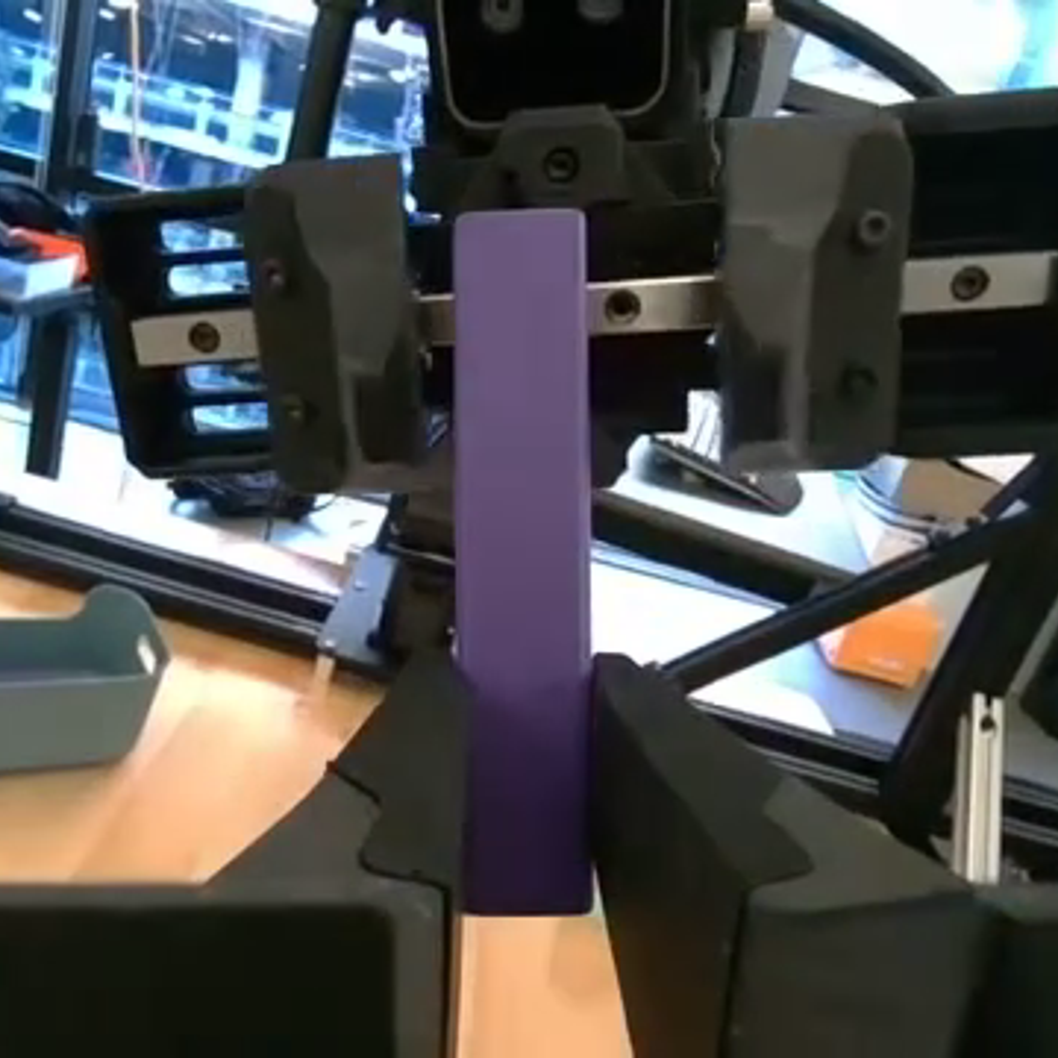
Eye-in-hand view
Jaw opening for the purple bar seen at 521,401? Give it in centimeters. It's about 1.4 centimeters across.
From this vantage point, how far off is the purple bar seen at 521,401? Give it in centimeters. 10.5 centimeters.
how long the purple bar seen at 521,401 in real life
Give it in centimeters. around 7.5 centimeters
